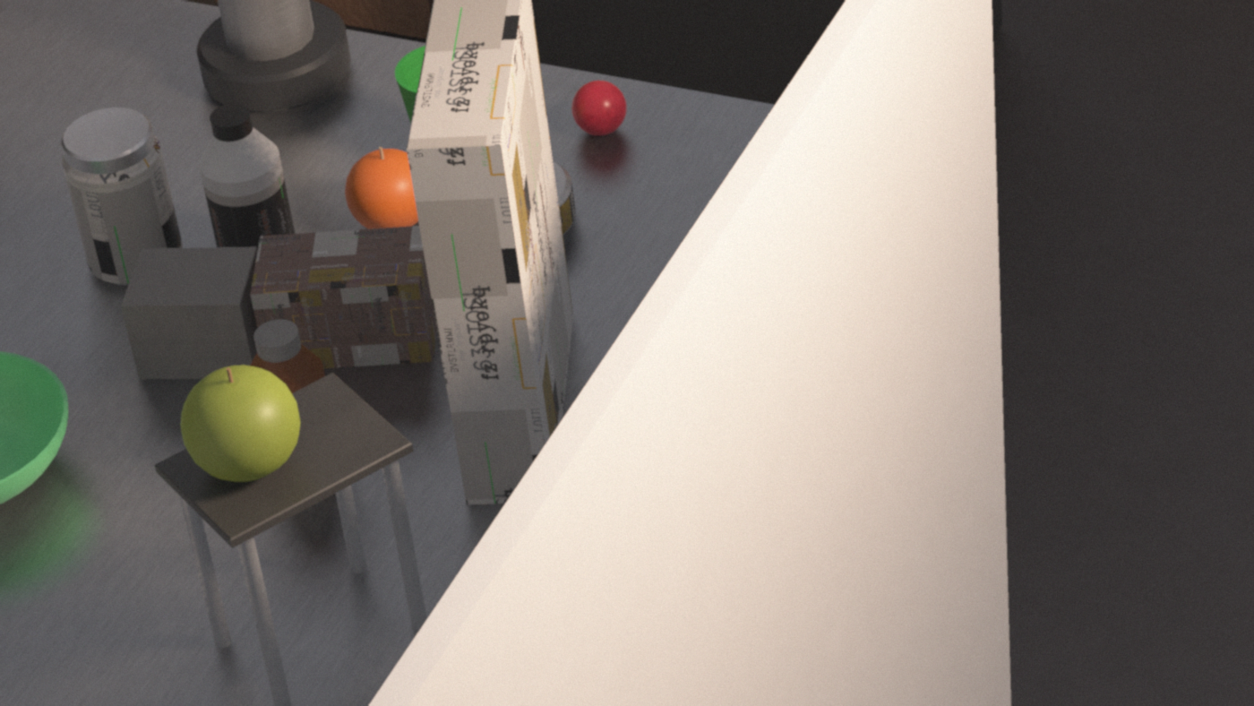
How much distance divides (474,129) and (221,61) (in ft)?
2.039

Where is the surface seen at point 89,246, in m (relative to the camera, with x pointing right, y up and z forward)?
(-0.402, 0.079, 2.416)

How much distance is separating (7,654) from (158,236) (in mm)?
404

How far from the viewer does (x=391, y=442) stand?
2016 mm

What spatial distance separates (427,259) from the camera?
6.786 ft

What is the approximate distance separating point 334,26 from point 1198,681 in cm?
116.7

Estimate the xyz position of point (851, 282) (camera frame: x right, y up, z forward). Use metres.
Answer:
(0.154, 0.048, 2.226)

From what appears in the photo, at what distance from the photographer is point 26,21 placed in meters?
2.732

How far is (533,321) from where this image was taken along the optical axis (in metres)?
2.129

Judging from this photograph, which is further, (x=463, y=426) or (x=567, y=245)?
(x=567, y=245)

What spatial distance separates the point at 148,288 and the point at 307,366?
0.182 meters

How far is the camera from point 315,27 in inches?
103.09

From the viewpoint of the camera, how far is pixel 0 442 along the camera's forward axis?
7.531ft

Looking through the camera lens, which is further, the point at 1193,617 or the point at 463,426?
the point at 1193,617

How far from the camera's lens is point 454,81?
2.067 metres

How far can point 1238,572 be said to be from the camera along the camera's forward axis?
10.940 feet

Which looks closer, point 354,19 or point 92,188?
point 92,188

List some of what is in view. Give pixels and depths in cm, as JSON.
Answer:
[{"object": "box", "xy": [349, 294], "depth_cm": 228.7}]
